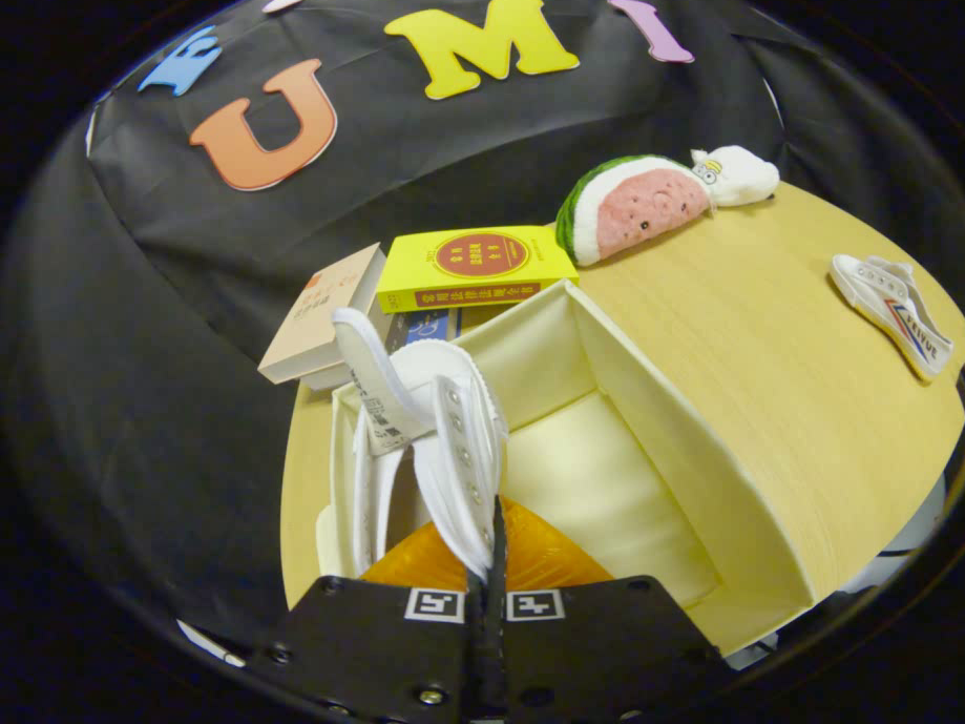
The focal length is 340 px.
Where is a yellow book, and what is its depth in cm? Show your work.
Location: (480, 265)
Edges: (381, 274), (569, 259)
Size in pixels = √((569 - 381)² + (274 - 259)²) = 189 px
Real size ≈ 26.1 cm
Depth = focal length × real size / size in pixels = 340 × 26.1 / 189 = 47.0 cm
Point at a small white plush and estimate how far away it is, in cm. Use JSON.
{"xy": [741, 179], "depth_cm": 40.0}
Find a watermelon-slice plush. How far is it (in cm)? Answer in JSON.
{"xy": [638, 197], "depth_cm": 40.9}
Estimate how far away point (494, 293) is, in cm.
42.9
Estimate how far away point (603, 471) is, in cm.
26.7
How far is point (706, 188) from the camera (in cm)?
43.6
